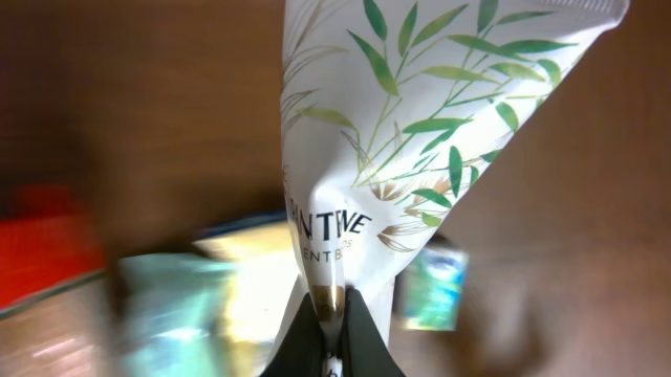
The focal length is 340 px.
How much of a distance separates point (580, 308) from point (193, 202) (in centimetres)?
41.8

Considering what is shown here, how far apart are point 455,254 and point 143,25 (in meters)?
0.330

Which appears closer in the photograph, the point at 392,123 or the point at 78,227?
the point at 392,123

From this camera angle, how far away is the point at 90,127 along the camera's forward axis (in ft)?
0.837

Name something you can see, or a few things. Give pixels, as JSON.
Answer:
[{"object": "white tube", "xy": [420, 125]}]

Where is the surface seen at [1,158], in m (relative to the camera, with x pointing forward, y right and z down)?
(0.244, -0.243, -0.022)

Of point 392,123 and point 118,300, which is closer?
point 392,123

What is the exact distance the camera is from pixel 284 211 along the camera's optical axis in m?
0.292

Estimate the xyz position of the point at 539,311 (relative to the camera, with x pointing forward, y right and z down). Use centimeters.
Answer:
(36.2, 21.7, 13.1)

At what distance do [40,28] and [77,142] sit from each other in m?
0.084

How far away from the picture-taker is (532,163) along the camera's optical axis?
0.346 m

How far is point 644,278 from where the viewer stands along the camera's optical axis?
1.290 feet

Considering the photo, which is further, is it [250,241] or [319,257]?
[250,241]

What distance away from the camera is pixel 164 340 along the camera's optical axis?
0.246 m

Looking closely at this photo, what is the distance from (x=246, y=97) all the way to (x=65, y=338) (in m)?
0.208

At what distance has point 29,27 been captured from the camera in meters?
0.242

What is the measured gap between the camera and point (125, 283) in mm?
261

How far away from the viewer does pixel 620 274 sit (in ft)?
1.262
